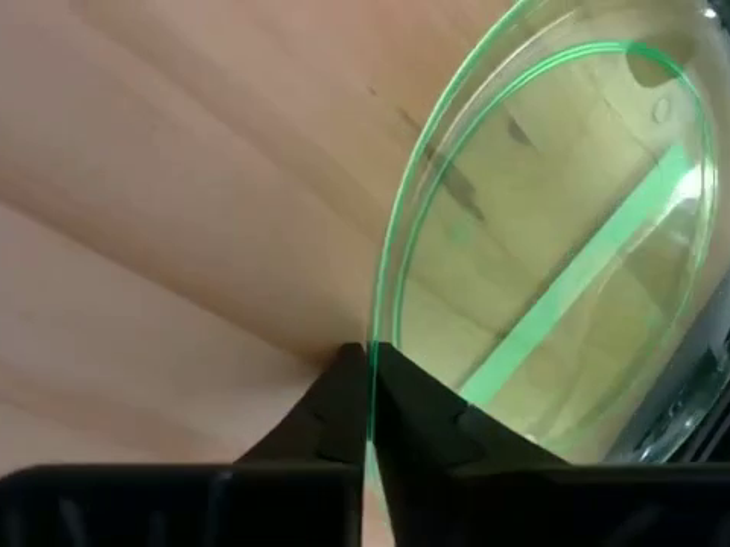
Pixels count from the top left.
Which one is closer to the lens, the spot at (38, 31) or the spot at (201, 480), in this image?
(A) the spot at (201, 480)
(B) the spot at (38, 31)
=> A
How far away does the spot at (412, 400) sit from the point where this was shot?
(A) 11 centimetres
(B) 8 centimetres
(C) 5 centimetres
=> B
Give me the depth of the spot at (350, 137).
(A) 22 centimetres
(B) 10 centimetres
(C) 5 centimetres
(D) 2 centimetres
=> B
Compute the depth of the spot at (356, 236) in camera coordinates.
(A) 5 centimetres
(B) 7 centimetres
(C) 11 centimetres
(D) 17 centimetres
=> C
The spot at (250, 409) is how far from the camera?
(A) 5 centimetres
(B) 11 centimetres
(C) 3 centimetres
(D) 7 centimetres
=> B
How much distance separates the camera from the spot at (377, 58)?
(A) 2 centimetres
(B) 5 centimetres
(C) 10 centimetres
(D) 1 centimetre
=> C
